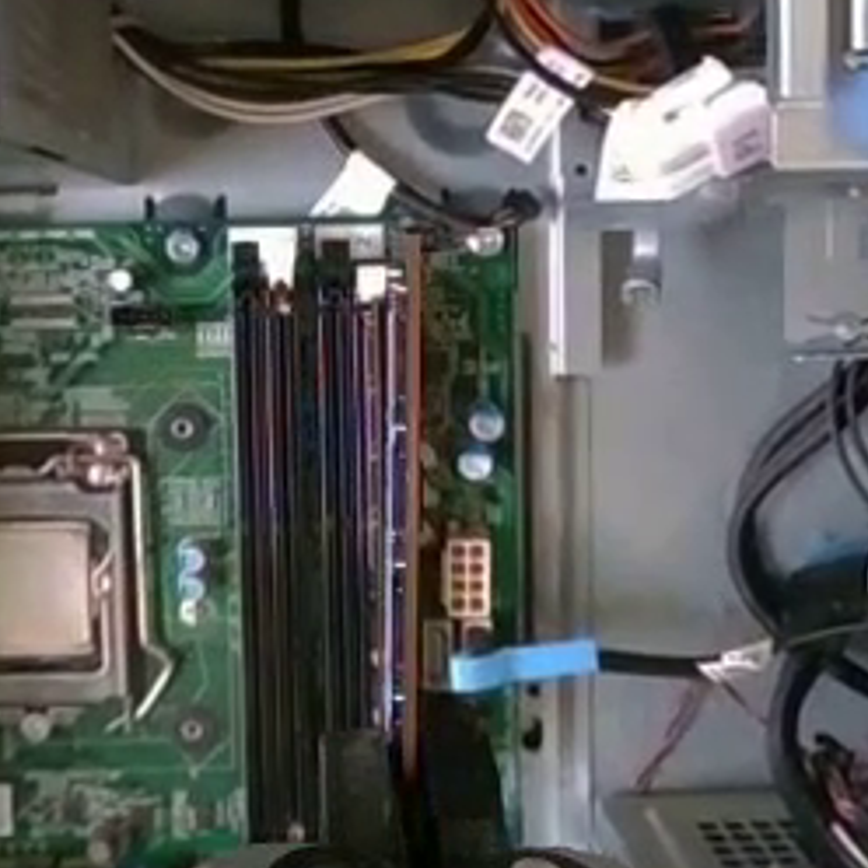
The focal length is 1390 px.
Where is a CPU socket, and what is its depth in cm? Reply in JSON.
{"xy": [33, 512], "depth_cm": 33.3}
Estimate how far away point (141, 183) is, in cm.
33.9
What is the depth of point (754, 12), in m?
0.325
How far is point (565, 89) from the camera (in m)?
0.301
